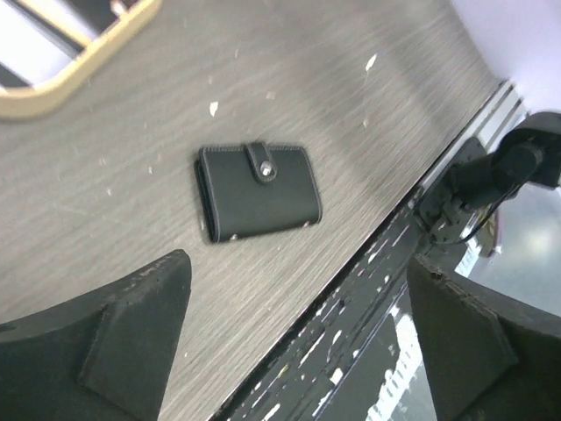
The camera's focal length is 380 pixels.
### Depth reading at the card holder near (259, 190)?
About 32.3 cm.

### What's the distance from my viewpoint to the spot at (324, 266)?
About 36.0 cm.

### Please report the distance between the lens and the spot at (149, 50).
About 32.3 cm.

